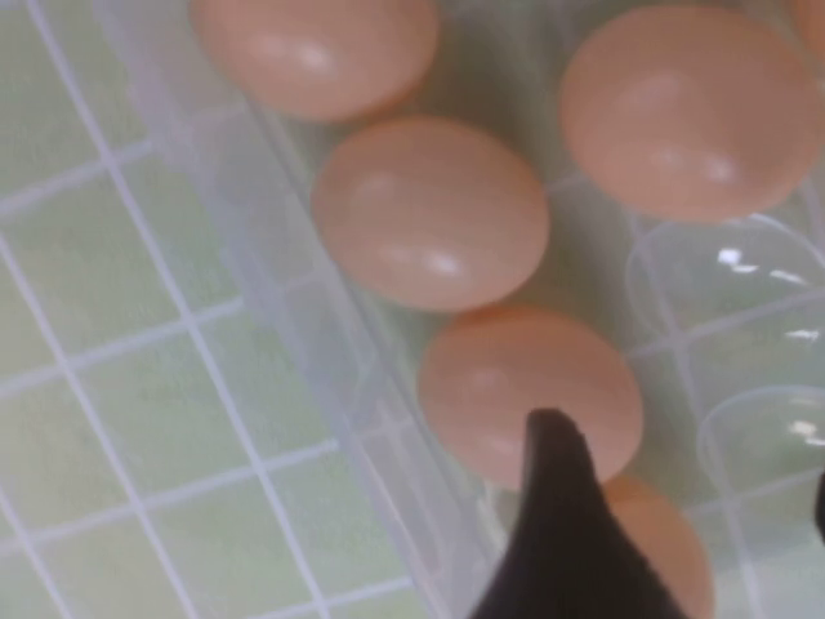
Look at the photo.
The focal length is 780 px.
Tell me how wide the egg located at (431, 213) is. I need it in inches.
2.0 inches

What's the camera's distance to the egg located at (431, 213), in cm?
16.4 centimetres

